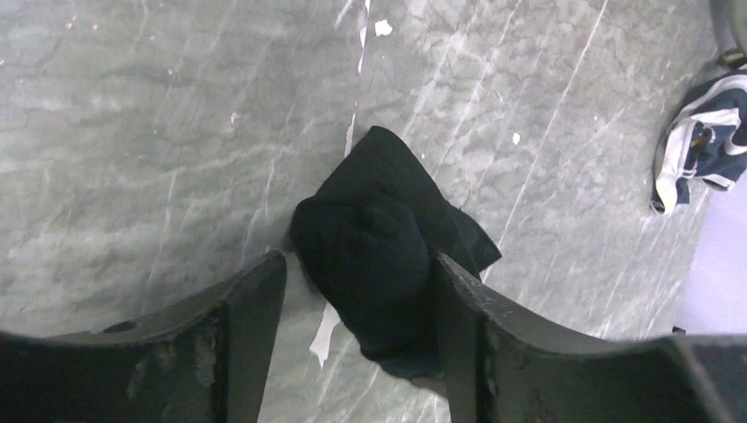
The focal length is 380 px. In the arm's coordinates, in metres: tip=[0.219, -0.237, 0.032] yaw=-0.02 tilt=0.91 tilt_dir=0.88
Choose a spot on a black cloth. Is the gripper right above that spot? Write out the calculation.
Black cloth: pixel (377, 220)
Going straight down, the gripper lands at: (356, 258)
Error right in the image ≈ 0.004 m
Error up in the image ≈ 0.016 m
Image right, in the arm's axes = (cos(yaw), sin(yaw)) = (cos(-0.02), sin(-0.02)) = (1.000, -0.020)
Image up, in the arm's axes = (-sin(yaw), cos(yaw)) = (0.020, 1.000)
Move = error right * image right + error up * image up = 0.004 * (1.000, -0.020) + 0.016 * (0.020, 1.000) = (0.004, 0.016) m
Goal = tip + move = (0.219, -0.237) + (0.004, 0.016) = (0.223, -0.221) m
Length of the move = sqrt(0.004^2 + 0.016^2) = 0.016 m
Lined up (within 0.02 m)? 0.016 < 0.02, so yes
